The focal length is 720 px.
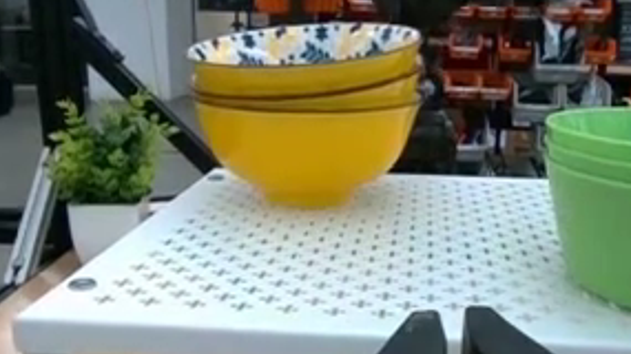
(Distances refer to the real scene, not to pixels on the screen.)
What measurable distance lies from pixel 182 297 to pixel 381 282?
2.89 inches

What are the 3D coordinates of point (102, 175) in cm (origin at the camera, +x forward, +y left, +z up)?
(74.8, 21.2, 0.0)

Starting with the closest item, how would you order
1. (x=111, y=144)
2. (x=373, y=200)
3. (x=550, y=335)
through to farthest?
1. (x=550, y=335)
2. (x=373, y=200)
3. (x=111, y=144)

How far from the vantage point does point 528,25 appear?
247.2cm

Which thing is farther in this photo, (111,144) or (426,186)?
(111,144)

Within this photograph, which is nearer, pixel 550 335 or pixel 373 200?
pixel 550 335

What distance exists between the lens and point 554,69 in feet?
7.987

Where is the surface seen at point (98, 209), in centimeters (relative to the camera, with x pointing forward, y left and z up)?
(73.3, 21.3, -3.3)

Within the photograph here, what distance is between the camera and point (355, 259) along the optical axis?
295 millimetres

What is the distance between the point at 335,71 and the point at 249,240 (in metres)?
0.091

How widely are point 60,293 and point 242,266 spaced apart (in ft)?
0.220

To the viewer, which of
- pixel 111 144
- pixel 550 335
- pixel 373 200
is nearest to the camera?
pixel 550 335

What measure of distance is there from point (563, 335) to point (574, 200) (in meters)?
0.048

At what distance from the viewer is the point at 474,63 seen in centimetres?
250.8

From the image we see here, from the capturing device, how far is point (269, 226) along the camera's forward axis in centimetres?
34.2

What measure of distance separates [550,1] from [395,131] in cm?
226.5

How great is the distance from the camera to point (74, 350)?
247 millimetres

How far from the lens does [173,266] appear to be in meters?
0.287

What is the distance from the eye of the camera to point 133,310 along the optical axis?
0.811ft

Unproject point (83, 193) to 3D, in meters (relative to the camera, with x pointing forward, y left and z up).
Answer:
(0.745, 0.232, -0.018)

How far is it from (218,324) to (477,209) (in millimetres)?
181

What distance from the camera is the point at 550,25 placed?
2.443 meters
